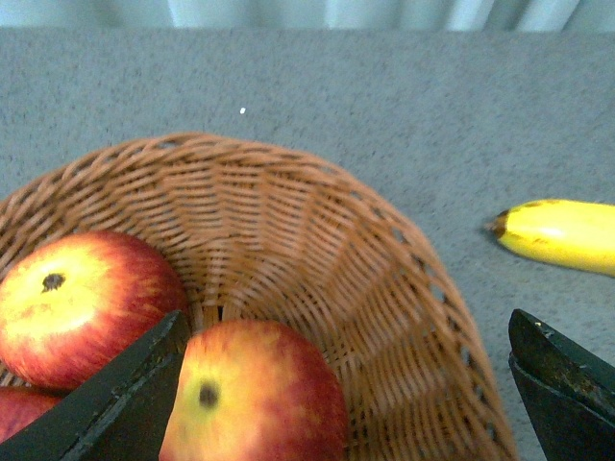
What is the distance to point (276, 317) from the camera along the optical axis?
210 millimetres

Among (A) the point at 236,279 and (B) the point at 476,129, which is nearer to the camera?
(A) the point at 236,279

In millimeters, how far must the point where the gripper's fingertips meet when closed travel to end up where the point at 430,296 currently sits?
72

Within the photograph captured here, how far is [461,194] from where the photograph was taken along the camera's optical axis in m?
0.27

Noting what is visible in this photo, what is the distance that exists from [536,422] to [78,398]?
0.320 ft

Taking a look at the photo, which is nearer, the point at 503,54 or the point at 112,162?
the point at 112,162

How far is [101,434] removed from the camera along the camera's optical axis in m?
0.07

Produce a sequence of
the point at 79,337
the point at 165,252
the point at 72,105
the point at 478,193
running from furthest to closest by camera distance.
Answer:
the point at 72,105 > the point at 478,193 > the point at 165,252 > the point at 79,337

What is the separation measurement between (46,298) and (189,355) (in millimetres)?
57

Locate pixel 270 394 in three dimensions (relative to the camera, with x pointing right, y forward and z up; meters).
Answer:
(-0.012, 0.125, -0.052)

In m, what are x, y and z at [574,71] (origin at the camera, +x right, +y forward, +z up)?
(0.240, 0.342, 0.148)

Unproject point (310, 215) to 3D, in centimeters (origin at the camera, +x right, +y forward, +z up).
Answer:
(0.2, 19.9, 1.1)

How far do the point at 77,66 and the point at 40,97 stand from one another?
42 mm

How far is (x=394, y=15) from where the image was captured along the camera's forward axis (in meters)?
0.36

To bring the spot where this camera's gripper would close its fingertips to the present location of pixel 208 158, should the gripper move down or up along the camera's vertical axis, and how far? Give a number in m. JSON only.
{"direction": "up", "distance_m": 0.061}

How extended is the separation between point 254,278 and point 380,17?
28.7 cm

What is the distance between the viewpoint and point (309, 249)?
0.688 ft

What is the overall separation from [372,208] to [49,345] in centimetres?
14.1

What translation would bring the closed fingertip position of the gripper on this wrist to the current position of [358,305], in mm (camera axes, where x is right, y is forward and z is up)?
(17, 94, -14)

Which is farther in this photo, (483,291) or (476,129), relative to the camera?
(476,129)

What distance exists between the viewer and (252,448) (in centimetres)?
11.5

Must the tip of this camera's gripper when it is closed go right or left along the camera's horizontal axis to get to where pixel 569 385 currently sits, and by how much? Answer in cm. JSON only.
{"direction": "right", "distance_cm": 4.5}

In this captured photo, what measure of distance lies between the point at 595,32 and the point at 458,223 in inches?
11.33

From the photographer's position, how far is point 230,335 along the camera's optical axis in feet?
0.48

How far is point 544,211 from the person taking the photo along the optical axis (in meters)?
0.22

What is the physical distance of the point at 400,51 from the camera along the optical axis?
346 millimetres

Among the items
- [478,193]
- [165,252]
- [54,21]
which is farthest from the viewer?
[54,21]
